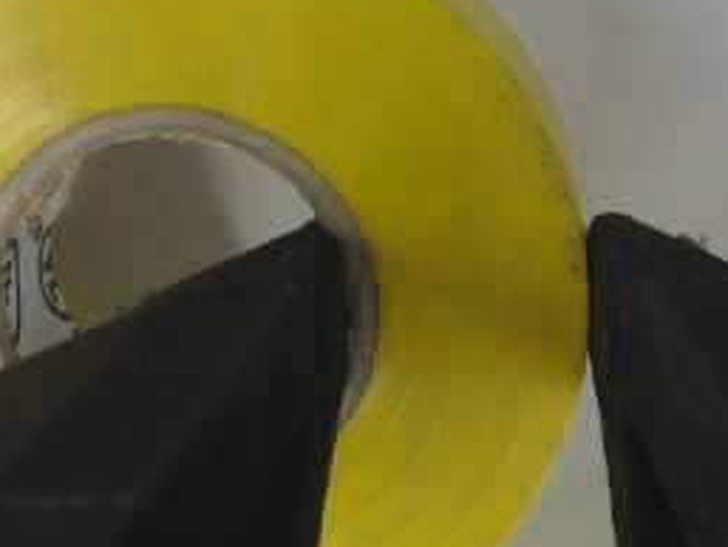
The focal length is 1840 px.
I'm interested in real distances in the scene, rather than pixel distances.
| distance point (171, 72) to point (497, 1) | 0.056 m |
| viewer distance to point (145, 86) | 0.146 m |
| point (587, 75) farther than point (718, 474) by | 0.091 m |
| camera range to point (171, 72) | 0.145 m |
